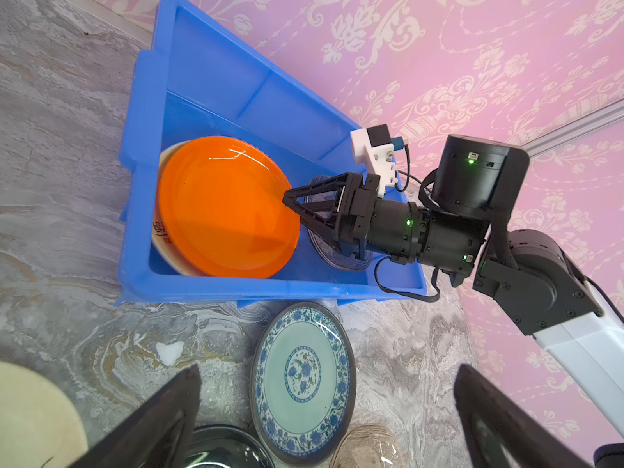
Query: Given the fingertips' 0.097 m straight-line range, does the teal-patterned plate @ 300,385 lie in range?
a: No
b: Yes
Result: a
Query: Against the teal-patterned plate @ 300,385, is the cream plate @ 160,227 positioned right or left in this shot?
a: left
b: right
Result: a
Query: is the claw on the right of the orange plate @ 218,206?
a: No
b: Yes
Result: b
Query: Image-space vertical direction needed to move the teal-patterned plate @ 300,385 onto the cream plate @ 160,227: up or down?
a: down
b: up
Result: b
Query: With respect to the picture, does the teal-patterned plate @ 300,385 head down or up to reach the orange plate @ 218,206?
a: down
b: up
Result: b
